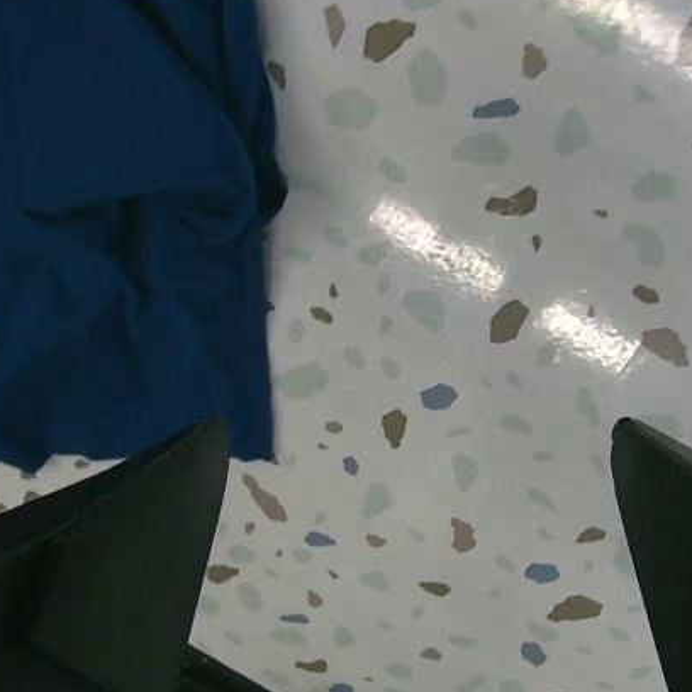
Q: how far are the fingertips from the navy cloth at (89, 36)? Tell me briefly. Around 7.6 inches to the navy cloth.
